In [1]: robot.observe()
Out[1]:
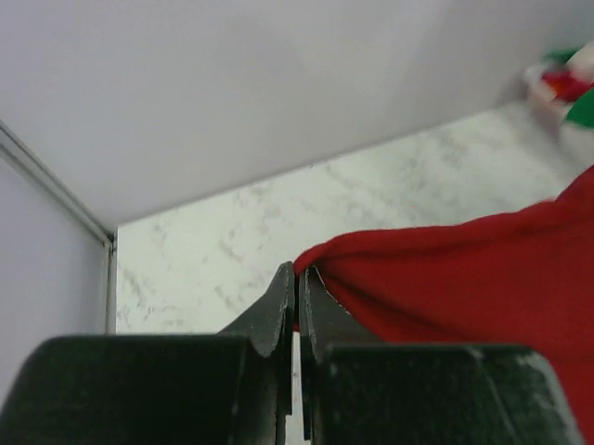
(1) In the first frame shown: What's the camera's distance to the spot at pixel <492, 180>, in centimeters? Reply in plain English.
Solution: The spot at pixel <492, 180> sits 73.2cm from the camera.
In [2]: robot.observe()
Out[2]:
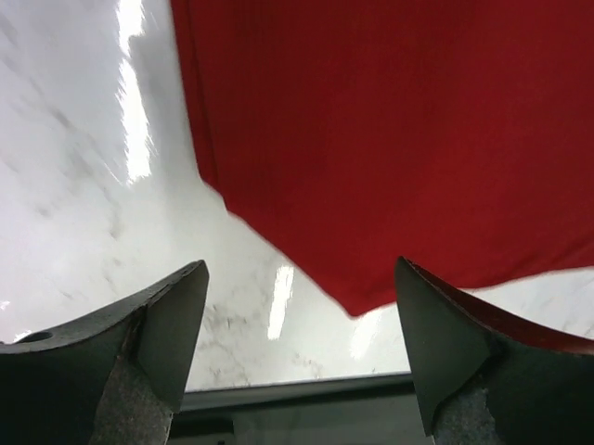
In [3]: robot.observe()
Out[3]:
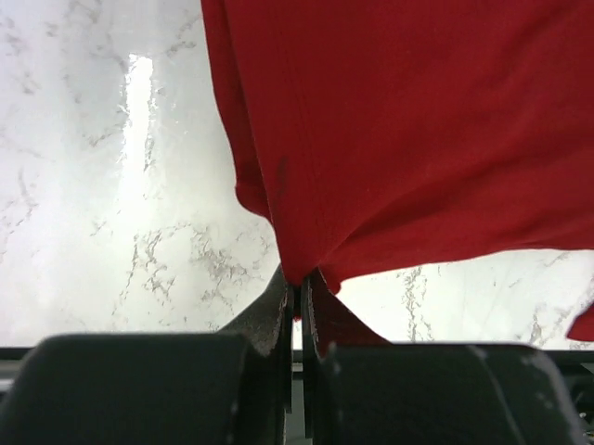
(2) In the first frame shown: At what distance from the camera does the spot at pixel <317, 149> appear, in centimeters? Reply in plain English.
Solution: The spot at pixel <317, 149> sits 80.3cm from the camera.
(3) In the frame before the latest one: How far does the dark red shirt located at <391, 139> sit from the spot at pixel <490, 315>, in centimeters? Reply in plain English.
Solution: A straight line from the spot at pixel <490, 315> to the dark red shirt located at <391, 139> would be 12.1cm long.
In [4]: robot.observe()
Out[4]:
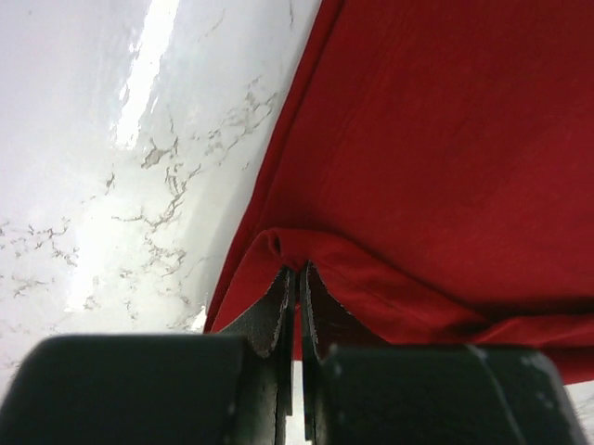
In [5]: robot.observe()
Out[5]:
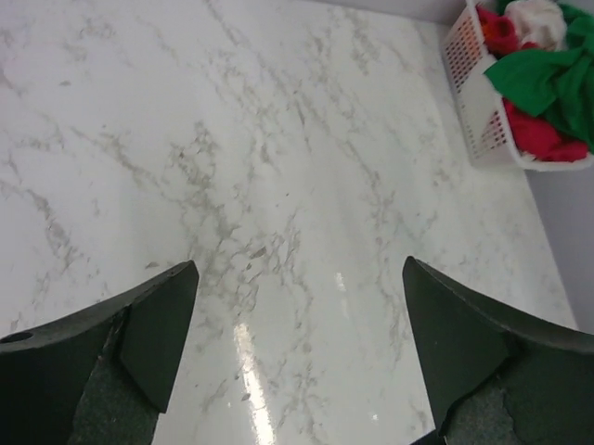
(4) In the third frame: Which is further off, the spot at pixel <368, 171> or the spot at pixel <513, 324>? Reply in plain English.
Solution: Comparing the spot at pixel <368, 171> with the spot at pixel <513, 324>, the object at greater depth is the spot at pixel <513, 324>.
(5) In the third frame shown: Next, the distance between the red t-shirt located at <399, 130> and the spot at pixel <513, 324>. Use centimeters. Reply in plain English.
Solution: Measured in 3D, the distance from the red t-shirt located at <399, 130> to the spot at pixel <513, 324> is 25.6cm.
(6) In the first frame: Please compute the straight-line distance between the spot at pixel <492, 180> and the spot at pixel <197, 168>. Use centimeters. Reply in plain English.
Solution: The straight-line distance between the spot at pixel <492, 180> and the spot at pixel <197, 168> is 60.1cm.
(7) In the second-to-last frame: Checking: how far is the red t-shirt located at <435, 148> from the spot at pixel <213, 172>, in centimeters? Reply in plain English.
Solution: Between the red t-shirt located at <435, 148> and the spot at pixel <213, 172>, the distance is 9.3cm.
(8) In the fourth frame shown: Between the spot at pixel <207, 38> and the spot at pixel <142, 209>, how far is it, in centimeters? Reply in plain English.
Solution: The segment joining the spot at pixel <142, 209> and the spot at pixel <207, 38> has a length of 7.7cm.
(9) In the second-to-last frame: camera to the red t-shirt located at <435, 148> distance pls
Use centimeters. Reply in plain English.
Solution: The red t-shirt located at <435, 148> appears at a camera distance of 15.1cm.
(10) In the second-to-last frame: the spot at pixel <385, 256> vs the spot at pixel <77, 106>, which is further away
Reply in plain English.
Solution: Looking at the spot at pixel <385, 256> and the spot at pixel <77, 106>, the one further back is the spot at pixel <385, 256>.
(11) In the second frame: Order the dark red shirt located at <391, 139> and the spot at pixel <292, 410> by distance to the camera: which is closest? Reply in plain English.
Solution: Comparing the dark red shirt located at <391, 139> and the spot at pixel <292, 410>, the smaller distance from the camera belongs to the dark red shirt located at <391, 139>.
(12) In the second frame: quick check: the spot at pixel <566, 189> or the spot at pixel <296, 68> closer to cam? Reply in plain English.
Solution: Weighing the spot at pixel <566, 189> against the spot at pixel <296, 68> for camera distance, the nearer is the spot at pixel <296, 68>.
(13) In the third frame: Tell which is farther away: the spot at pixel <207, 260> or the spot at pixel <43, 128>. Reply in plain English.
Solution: Between the spot at pixel <43, 128> and the spot at pixel <207, 260>, the one that lies farther from the camera is the spot at pixel <207, 260>.
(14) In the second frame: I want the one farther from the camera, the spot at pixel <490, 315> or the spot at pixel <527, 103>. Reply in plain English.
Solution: Between the spot at pixel <527, 103> and the spot at pixel <490, 315>, the one that lies farther from the camera is the spot at pixel <527, 103>.
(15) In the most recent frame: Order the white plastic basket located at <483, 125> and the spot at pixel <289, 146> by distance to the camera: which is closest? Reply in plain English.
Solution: Between the white plastic basket located at <483, 125> and the spot at pixel <289, 146>, the one closer to the camera is the spot at pixel <289, 146>.
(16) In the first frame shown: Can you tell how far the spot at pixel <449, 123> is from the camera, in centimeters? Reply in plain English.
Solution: Looking through the camera, the spot at pixel <449, 123> is about 84.4cm away.
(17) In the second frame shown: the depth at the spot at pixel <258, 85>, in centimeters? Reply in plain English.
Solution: The spot at pixel <258, 85> is at a depth of 16.1cm.
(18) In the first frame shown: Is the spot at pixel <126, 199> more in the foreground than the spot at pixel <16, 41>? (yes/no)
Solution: no
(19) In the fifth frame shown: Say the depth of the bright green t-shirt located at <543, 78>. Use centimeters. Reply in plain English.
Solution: The depth of the bright green t-shirt located at <543, 78> is 57.0cm.
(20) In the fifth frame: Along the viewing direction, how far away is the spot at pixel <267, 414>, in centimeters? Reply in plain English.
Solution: By my estimate, the spot at pixel <267, 414> is 42.1cm from the camera.
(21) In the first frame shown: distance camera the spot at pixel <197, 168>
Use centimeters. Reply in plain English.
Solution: The spot at pixel <197, 168> has a depth from the camera of 74.9cm.
